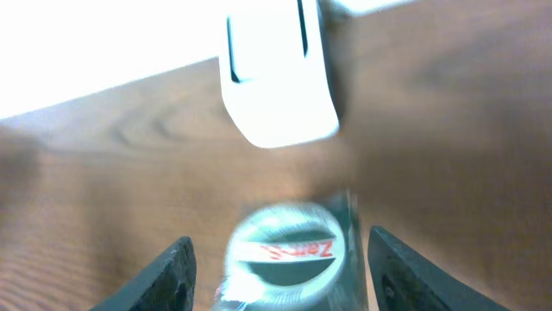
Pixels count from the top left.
Give me the direct distance from the surface at 450,66 to the surface at 509,71. In mm, please. A rough figure will do.
Answer:
40 millimeters
The surface at 39,129: less than 1200 millimeters from camera? True or false?
Answer:
true
For my depth test, please say which of the surface at 32,249 and the surface at 450,66 is the farther object.
Answer:
the surface at 32,249
Next, the distance between the surface at 126,28 and the surface at 32,249. In mm, please. A rough figure will do.
Answer:
320 millimeters
Need depth of the surface at 126,28 from the camera. In mm, please. A rough figure will do.
Answer:
338 millimeters
Work out how far the surface at 508,162 is from the camera's viewpoint. In mm, please. A rough figure will do.
Answer:
191 millimeters
I need to know if the surface at 509,71 is closer than 400 millimeters to the camera. True or false?
Answer:
true
Please tell me the depth of the surface at 100,145 as seen from the camera. In mm, please. A rough figure will do.
Answer:
409 millimeters
